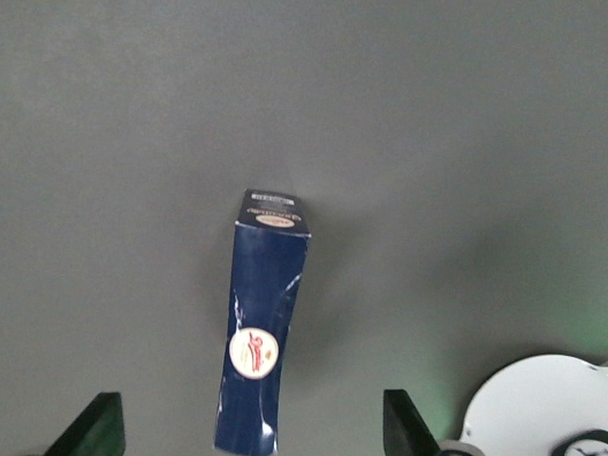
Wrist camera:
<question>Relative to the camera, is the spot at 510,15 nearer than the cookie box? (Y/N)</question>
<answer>N</answer>
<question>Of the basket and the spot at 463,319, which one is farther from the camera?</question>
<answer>basket not visible</answer>
